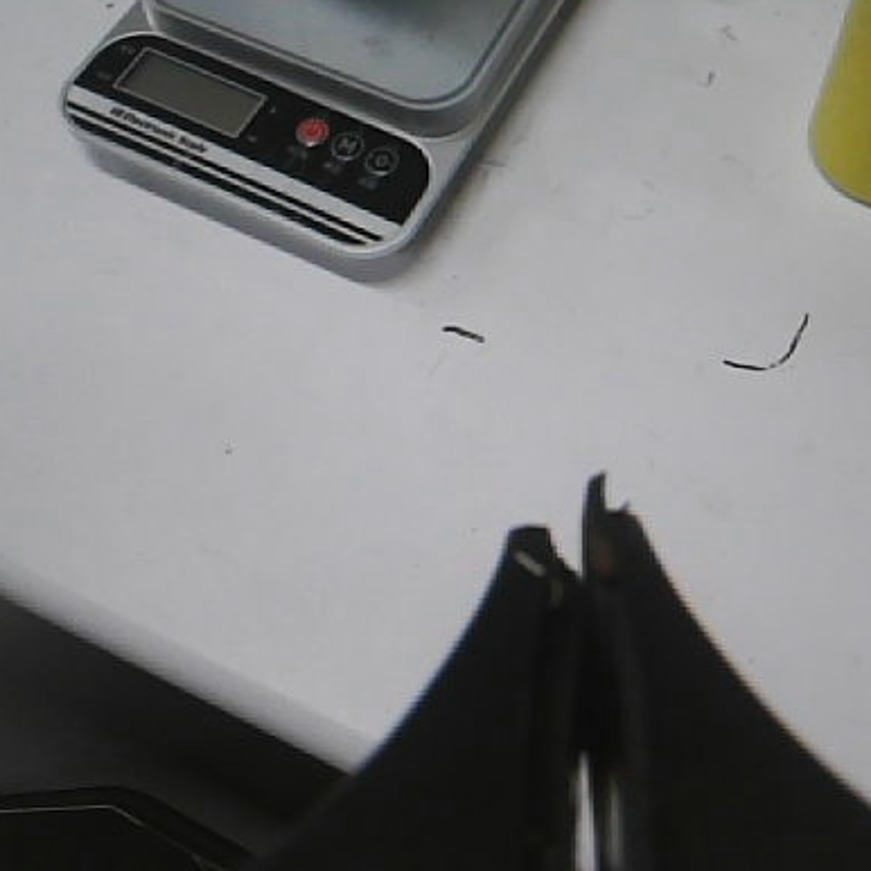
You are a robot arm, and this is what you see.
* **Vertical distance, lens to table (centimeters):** 34.9
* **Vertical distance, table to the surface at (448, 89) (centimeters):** 3.7
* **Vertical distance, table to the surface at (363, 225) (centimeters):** 2.1
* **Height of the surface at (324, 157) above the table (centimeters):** 2.2
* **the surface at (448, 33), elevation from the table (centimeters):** 3.8
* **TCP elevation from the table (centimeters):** 23.1
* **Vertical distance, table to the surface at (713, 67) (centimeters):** 0.0
